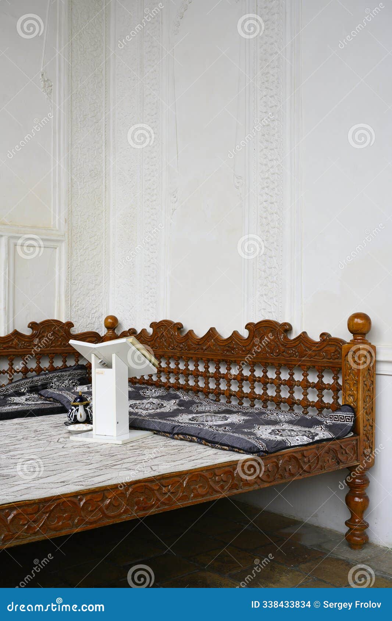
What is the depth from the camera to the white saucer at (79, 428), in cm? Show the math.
Edge pixels: (67, 429), (92, 427)
True size across the view ≈ 11.7 cm
Apparent size = √((92 − 67)² + (429 − 427)²) = 25 px
Focal length ≈ 580 px
Depth = focal length × true size ÷ apparent size = 580 × 11.7 ÷ 25 = 271.4 cm
